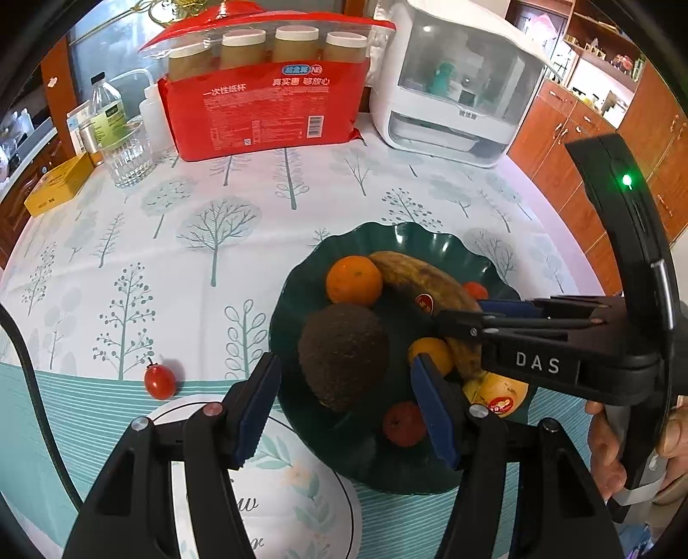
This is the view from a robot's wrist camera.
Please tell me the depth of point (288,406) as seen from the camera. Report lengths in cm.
Estimated at 16.0 cm.
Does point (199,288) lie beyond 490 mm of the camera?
No
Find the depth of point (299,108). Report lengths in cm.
That's 29.6 cm.
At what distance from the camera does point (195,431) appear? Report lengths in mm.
It's 63 mm away.
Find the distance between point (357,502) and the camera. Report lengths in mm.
Maybe 149 mm.
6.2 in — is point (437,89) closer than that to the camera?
No
